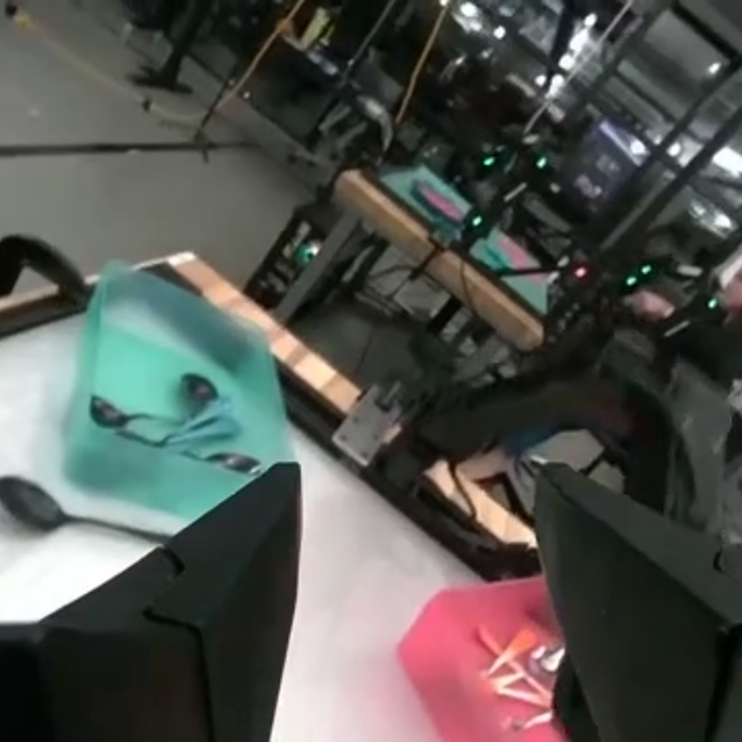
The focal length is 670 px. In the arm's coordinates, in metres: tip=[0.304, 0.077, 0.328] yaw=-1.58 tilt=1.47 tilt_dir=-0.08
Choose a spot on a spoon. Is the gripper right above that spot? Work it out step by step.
Spoon: pixel (27, 501)
Where the gripper would land: below the picture
Error right in the picture ~ -0.066 m
Error up in the picture ~ 0.272 m
Picture right, in the arm's axes = (cos(yaw), sin(yaw)) = (cos(-1.58), sin(-1.58)) = (-0.009, -1.000)
Picture up, in the arm's axes = (-sin(yaw), cos(yaw)) = (1.000, -0.009)
Move = error right * picture right + error up * picture up = -0.066 * (-0.009, -1.000) + 0.272 * (1.000, -0.009) = (0.273, 0.064) m
Goal = tip + move = (0.304, 0.077) + (0.273, 0.064) = (0.577, 0.141) m
Length of the move = sqrt(0.273**2 + 0.064**2) = 0.280 m
Lined up (within 0.02 m)? 0.280 >= 0.02, so no
